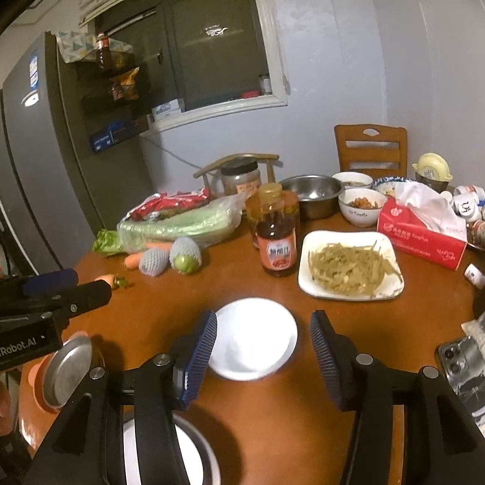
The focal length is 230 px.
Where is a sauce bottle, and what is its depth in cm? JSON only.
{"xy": [277, 240], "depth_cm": 33.9}
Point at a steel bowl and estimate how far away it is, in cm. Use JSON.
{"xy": [316, 201], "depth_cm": 46.5}
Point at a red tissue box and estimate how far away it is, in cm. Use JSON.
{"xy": [405, 230], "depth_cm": 35.2}
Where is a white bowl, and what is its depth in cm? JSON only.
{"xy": [362, 218], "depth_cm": 43.4}
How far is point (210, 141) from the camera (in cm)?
123.3
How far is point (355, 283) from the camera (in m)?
0.325
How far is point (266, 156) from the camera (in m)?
1.245
